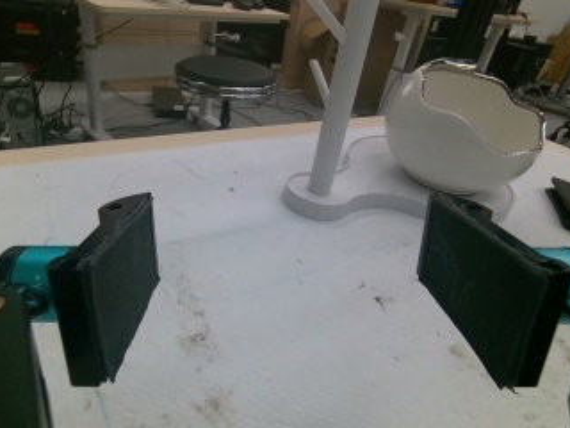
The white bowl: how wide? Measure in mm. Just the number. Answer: 128
